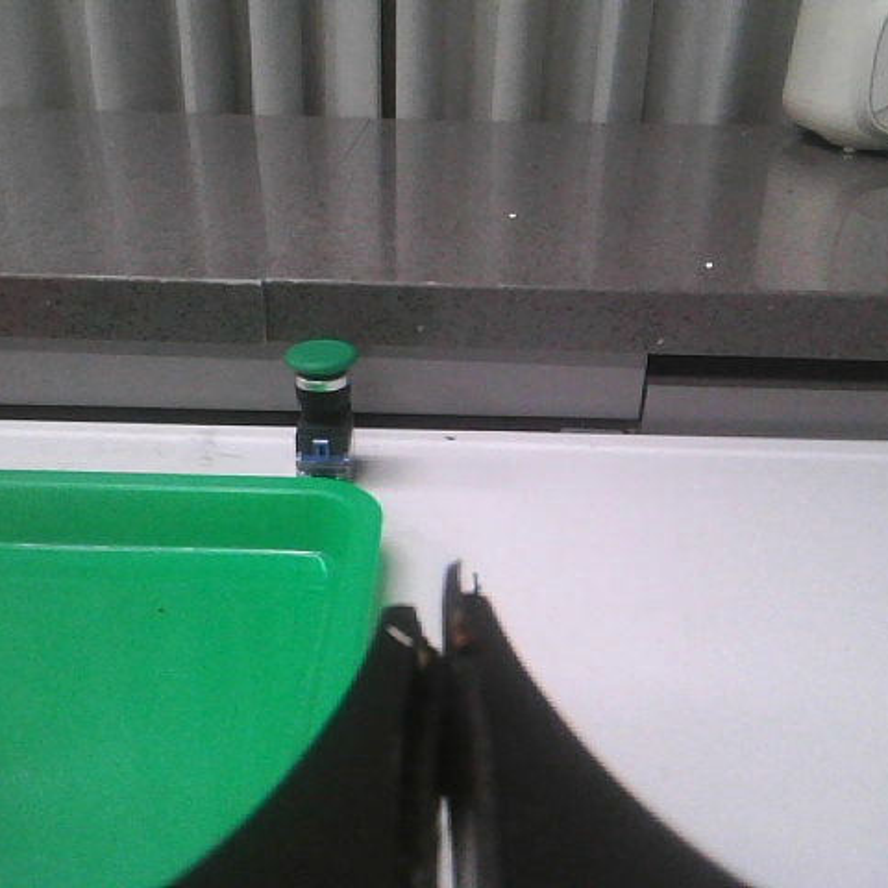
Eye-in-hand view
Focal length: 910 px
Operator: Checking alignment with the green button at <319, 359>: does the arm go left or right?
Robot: left
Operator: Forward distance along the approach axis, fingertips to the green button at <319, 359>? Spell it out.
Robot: thirty-five centimetres
